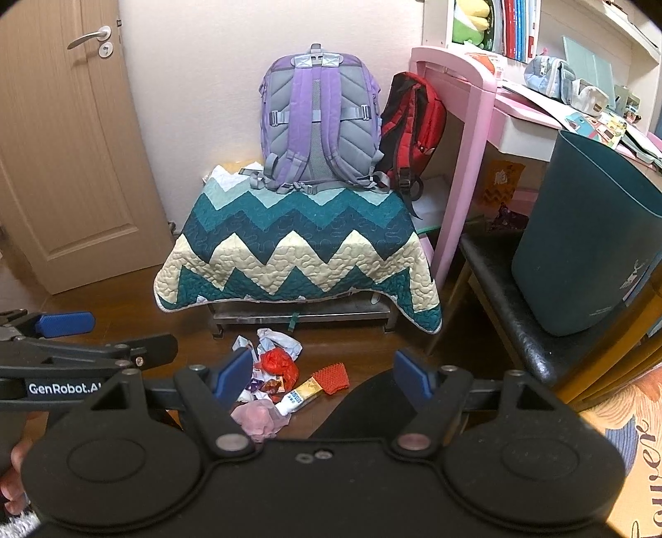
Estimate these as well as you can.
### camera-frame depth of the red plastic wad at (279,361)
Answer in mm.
812 millimeters

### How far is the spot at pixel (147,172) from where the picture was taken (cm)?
90.7 centimeters

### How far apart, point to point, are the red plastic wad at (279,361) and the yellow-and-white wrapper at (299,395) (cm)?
11.3 centimeters

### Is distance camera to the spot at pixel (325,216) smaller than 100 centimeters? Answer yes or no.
yes

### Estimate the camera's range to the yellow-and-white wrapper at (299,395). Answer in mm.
752 millimeters

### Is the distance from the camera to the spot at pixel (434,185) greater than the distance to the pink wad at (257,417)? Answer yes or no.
yes

